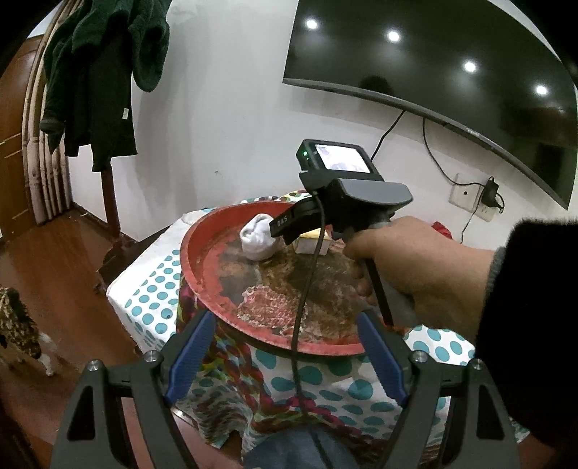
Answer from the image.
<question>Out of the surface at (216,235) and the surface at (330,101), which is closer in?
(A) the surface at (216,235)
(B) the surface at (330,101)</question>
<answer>A</answer>
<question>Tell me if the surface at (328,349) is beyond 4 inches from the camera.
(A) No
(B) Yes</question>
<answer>B</answer>
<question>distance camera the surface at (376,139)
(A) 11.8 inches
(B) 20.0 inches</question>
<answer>B</answer>
